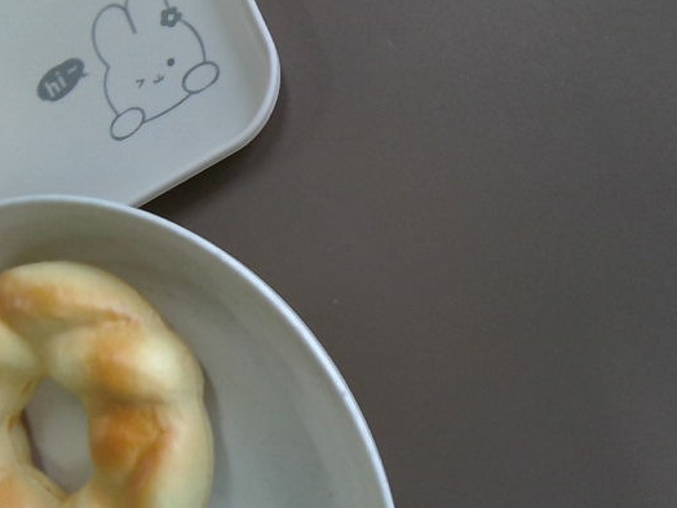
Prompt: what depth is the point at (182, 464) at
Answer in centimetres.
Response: Approximately 17.2 cm.

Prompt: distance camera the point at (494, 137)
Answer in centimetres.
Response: Approximately 23.6 cm.

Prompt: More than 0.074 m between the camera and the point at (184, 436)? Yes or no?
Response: Yes.

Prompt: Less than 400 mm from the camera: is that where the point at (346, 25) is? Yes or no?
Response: Yes.

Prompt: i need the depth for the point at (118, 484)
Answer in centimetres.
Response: Approximately 17.6 cm.

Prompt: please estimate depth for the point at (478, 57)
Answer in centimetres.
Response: Approximately 23.9 cm.

